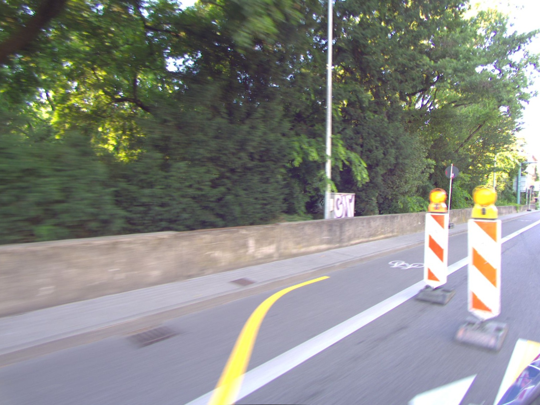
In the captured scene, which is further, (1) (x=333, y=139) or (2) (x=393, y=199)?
(2) (x=393, y=199)

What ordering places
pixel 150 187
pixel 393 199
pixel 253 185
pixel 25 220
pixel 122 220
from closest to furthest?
pixel 25 220
pixel 122 220
pixel 150 187
pixel 253 185
pixel 393 199

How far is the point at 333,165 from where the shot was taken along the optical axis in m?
11.6

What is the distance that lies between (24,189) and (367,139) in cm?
1036

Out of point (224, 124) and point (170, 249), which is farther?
point (224, 124)

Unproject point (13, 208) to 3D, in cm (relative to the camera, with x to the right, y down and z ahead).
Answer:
(-360, 8, 471)

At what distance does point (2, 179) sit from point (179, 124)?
11.5 feet

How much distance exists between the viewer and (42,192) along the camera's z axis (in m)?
4.91

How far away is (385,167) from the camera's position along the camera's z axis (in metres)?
12.4

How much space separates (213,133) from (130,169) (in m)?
2.12

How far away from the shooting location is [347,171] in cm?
1305

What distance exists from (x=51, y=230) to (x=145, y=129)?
2.67 m

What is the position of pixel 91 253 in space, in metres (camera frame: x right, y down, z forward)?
(-2.41, 0.67, 4.54)

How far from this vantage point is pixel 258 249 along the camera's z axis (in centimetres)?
690

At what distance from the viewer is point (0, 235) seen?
4.76 meters

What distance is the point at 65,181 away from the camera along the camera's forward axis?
5277 mm

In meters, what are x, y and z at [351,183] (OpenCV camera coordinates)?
(3.10, -0.68, 12.66)

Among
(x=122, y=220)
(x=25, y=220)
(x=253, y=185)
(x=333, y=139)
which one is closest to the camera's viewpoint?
(x=25, y=220)

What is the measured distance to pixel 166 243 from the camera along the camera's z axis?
535cm

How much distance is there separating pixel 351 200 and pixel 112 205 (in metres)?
8.22

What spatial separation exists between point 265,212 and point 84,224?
188 inches

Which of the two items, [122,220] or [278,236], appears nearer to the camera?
[122,220]

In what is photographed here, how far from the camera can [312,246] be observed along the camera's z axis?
8.27 m
